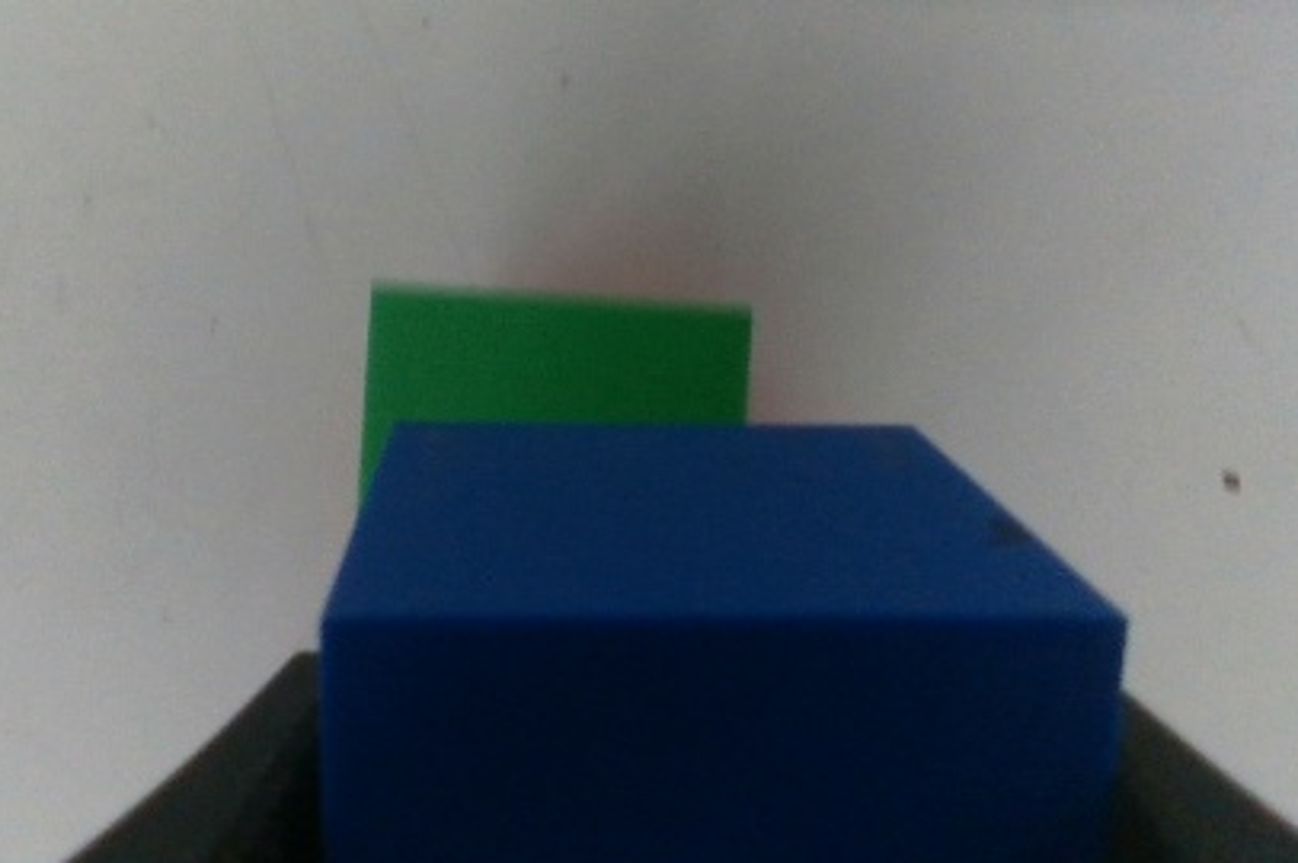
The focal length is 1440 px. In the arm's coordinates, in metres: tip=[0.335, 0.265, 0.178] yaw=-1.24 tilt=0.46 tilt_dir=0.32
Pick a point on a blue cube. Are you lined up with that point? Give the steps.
Blue cube: pixel (720, 666)
Where the gripper would land: (665, 793)
Gap right in the image ~ 0.003 m
Gap up in the image ~ 0.012 m
Image right, in the arm's axes = (cos(yaw), sin(yaw)) = (cos(-1.24), sin(-1.24)) = (0.325, -0.946)
Image up, in the arm's axes = (-sin(yaw), cos(yaw)) = (0.946, 0.325)
Move = gap right * image right + gap up * image up = 0.003 * (0.325, -0.946) + 0.012 * (0.946, 0.325) = (0.012, 0.001) m
New position = tip + move = (0.335, 0.265) + (0.012, 0.001) = (0.347, 0.266) m
Distance to move = sqrt(0.012**2 + 0.001**2) = 0.012 m
Lined up (within 0.02 m)? 0.012 < 0.02, so yes
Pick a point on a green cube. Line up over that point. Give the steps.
Green cube: pixel (487, 359)
Where the gripper would land: (665, 793)
Gap right in the image ~ -0.021 m
Gap up in the image ~ 0.047 m
Image right, in the arm's axes = (cos(yaw), sin(yaw)) = (cos(-1.24), sin(-1.24)) = (0.325, -0.946)
Image up, in the arm's axes = (-sin(yaw), cos(yaw)) = (0.946, 0.325)
Move = gap right * image right + gap up * image up = -0.021 * (0.325, -0.946) + 0.047 * (0.946, 0.325) = (0.038, 0.035) m
New position = tip + move = (0.335, 0.265) + (0.038, 0.035) = (0.373, 0.300) m
Distance to move = sqrt(0.038**2 + 0.035**2) = 0.052 m
Lined up to begin with (within 0.02 m)? 0.052 >= 0.02, so no
